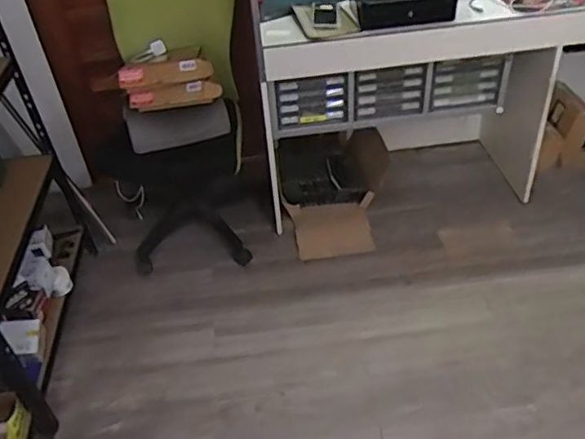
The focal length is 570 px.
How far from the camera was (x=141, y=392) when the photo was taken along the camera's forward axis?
1.615 m

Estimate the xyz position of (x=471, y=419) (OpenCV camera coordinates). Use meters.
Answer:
(0.485, 0.541, 1.529)

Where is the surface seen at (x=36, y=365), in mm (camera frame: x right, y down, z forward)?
(-658, 374, 1456)

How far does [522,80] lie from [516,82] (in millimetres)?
22

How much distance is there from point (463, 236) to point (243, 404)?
1038 millimetres

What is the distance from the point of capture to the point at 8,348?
1322mm

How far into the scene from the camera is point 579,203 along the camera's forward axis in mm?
2162

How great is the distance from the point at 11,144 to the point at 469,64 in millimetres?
1443

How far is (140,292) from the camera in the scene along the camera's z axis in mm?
1837

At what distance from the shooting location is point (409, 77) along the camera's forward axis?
1900mm

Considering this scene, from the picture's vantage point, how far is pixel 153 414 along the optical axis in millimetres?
1561

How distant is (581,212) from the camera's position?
6.980 ft

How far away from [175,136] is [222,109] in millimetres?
167

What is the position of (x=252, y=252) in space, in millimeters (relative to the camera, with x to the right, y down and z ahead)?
(-140, 116, 1991)

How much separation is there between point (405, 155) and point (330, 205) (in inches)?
17.97

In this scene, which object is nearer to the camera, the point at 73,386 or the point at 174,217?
the point at 73,386

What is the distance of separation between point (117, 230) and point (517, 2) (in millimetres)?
1554

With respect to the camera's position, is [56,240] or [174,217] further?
[174,217]

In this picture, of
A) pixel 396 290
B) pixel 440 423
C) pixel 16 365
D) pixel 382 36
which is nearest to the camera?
pixel 16 365

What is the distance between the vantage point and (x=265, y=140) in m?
2.043

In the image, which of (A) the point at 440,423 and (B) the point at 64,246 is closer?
(A) the point at 440,423

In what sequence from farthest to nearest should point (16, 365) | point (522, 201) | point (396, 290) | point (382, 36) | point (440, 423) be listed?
point (522, 201), point (396, 290), point (382, 36), point (440, 423), point (16, 365)

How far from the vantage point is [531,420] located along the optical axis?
1.538 m
